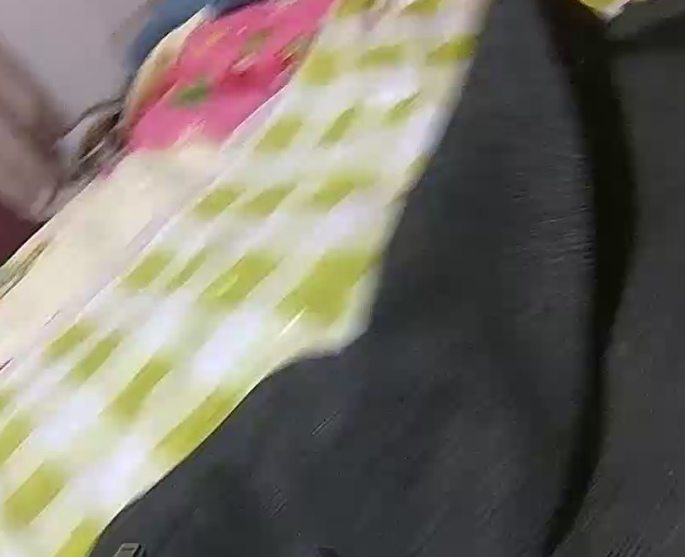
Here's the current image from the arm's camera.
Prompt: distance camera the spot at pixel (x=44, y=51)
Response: 2162 mm

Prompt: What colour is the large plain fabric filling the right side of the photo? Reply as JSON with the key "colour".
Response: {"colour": "dark grey"}

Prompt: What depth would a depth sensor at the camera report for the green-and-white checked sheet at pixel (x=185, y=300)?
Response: 491 mm

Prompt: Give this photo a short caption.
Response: Blurry close-up of assorted fabrics

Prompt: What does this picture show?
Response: It is a blurred, tilted view of a large dark grey fabric next to a green-and-white checked cloth, with cream and pink material further back.

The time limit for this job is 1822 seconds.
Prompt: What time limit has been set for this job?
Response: The time limit is 1822 seconds.

